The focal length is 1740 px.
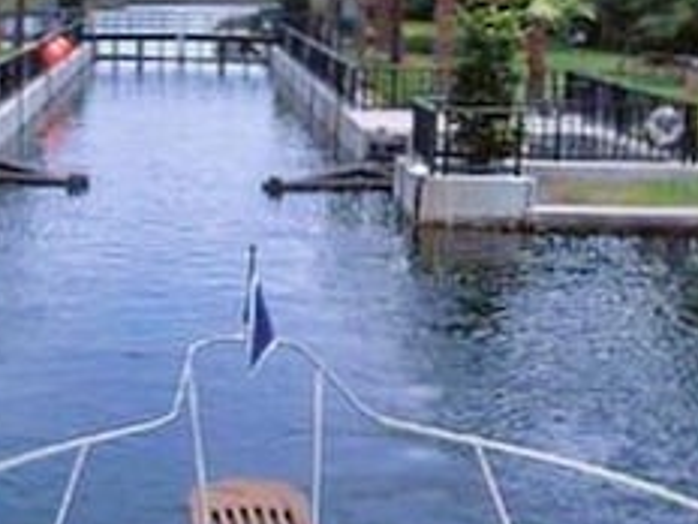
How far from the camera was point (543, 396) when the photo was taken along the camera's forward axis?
1506 cm

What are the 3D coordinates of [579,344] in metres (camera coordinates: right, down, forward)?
(2.19, 0.79, 17.08)

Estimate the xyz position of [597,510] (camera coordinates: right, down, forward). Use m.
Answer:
(1.66, 1.67, 12.06)

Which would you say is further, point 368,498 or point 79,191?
point 79,191

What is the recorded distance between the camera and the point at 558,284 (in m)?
20.2

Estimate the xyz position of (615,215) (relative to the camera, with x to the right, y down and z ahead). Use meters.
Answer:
(3.55, -0.63, 23.96)

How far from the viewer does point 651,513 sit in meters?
12.1

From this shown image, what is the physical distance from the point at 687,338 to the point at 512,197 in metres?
6.83

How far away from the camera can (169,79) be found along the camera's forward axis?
5565cm

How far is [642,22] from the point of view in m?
52.1

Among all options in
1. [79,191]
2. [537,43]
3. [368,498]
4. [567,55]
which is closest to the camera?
[368,498]

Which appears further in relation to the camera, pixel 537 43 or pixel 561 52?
pixel 561 52

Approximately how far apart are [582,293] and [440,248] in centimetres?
310

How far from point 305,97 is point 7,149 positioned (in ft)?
46.4

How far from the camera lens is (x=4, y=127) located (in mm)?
33425

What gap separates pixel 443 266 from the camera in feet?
69.2

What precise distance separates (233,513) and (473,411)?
20.9 ft

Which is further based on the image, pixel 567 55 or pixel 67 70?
pixel 567 55

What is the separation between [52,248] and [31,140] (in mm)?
13771

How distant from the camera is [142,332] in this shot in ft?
54.9

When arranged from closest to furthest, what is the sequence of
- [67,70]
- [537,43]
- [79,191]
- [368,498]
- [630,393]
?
[368,498]
[630,393]
[79,191]
[537,43]
[67,70]

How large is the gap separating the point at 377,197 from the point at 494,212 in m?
3.05

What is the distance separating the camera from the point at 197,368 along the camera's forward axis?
1564 cm
